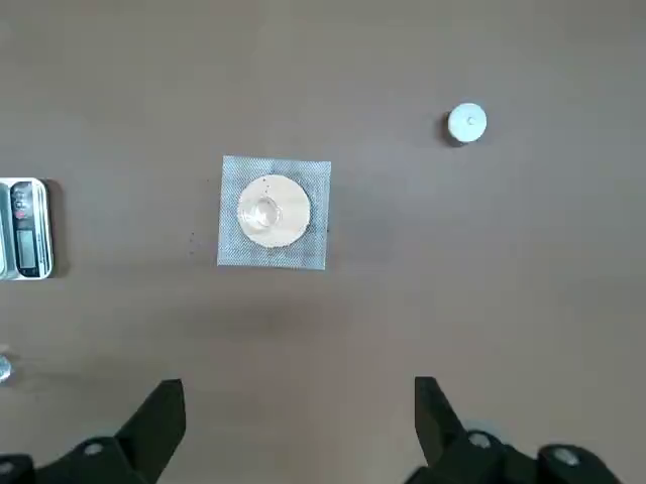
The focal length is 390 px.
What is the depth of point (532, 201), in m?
0.568
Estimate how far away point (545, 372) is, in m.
0.590
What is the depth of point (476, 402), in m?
0.596
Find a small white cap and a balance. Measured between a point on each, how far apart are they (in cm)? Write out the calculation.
Small white cap: pixel (467, 118), depth: about 53.1 cm
Balance: pixel (25, 236), depth: about 56.4 cm
Difference across the image: about 65.0 cm
Depth difference = 56.4 - 53.1 = 3.3 cm
Total distance = sqrt(difference across the image^2 + depth difference^2) = sqrt(65.0^2 + 3.3^2) = 65.1 cm
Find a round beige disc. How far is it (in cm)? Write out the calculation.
Position in the image: (273, 204)
Edge pixels: (240, 194), (306, 227)
Size in pixels = sqrt((306 - 240)^2 + (227 - 194)^2) = 74 px
Real size: about 8.3 cm
Depth = focal length * real size / size in pixels = 390 * 8.3 / 74 = 43.7 cm
